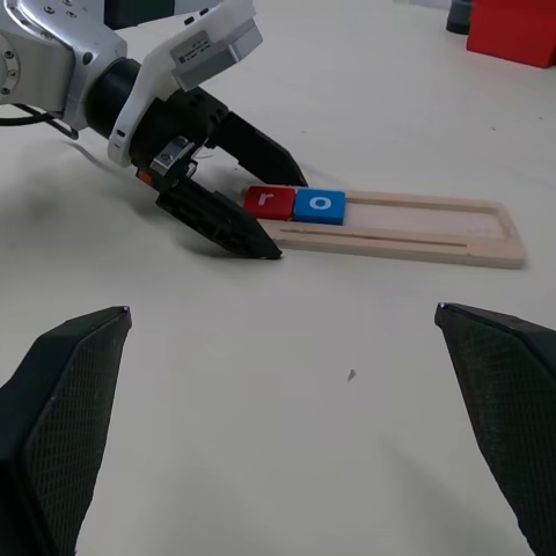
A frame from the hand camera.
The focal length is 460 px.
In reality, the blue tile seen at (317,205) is 1.2 in wide.
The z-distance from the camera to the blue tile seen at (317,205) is 10.9 in.
